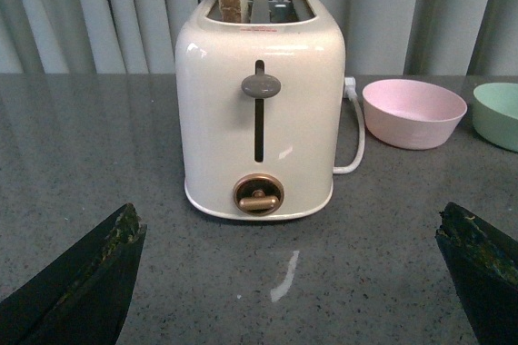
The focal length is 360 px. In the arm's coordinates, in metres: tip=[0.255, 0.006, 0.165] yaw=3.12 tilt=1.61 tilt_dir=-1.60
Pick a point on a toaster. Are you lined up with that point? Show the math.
Toaster: pixel (261, 118)
Where the gripper would land, going straight down: below the picture
Offset right in the picture ≈ -0.001 m
Offset up in the picture ≈ 0.144 m
Picture right, in the arm's axes = (cos(yaw), sin(yaw)) = (cos(3.12), sin(3.12)) = (-1.000, 0.022)
Picture up, in the arm's axes = (-sin(yaw), cos(yaw)) = (-0.022, -1.000)
Move = offset right × picture right + offset up × picture up = -0.001 × (-1.000, 0.022) + 0.144 × (-0.022, -1.000) = (-0.002, -0.144) m
Goal = tip + move = (0.255, 0.006) + (-0.002, -0.144) = (0.253, -0.138) m
Length of the move = √((-0.002)² + (-0.144)²) = 0.144 m
Lined up (within 0.02 m)? 0.144 ≥ 0.02, so no
